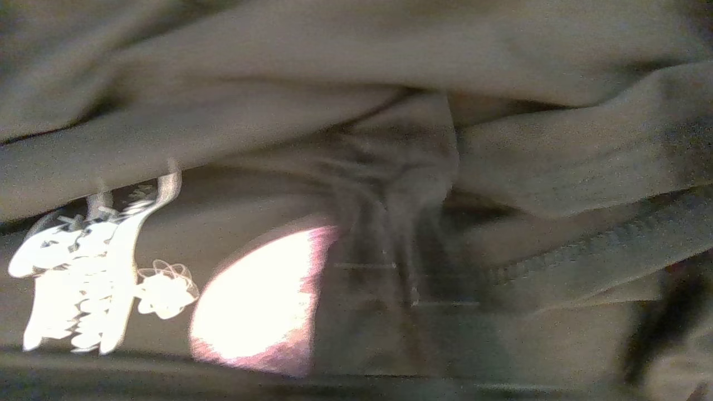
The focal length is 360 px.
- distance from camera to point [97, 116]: 0.12m
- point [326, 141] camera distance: 0.13m
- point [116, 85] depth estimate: 0.12m
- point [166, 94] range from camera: 0.12m
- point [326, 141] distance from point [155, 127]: 0.06m
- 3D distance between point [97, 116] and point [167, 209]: 0.04m
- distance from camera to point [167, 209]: 0.13m
